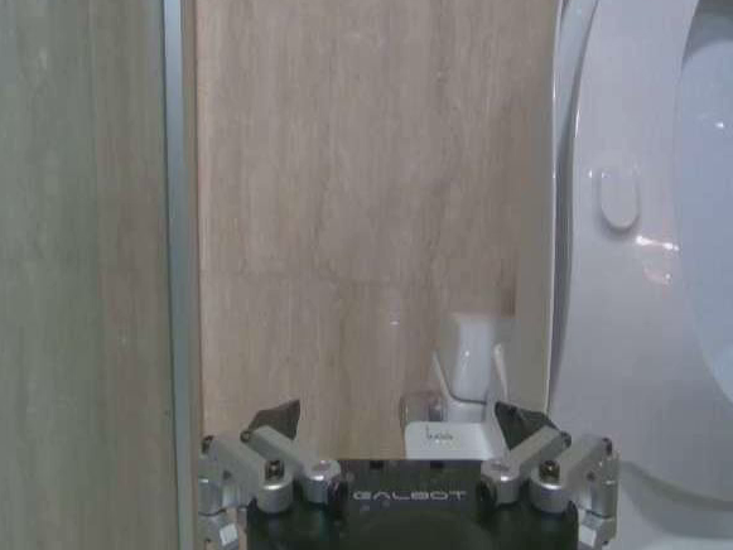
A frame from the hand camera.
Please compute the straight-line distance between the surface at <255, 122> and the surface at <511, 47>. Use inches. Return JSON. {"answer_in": 15.2}
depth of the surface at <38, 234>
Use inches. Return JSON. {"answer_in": 24.1}
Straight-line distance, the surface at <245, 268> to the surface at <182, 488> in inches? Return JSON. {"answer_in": 10.3}
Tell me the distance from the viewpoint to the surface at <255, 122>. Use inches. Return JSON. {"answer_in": 24.0}
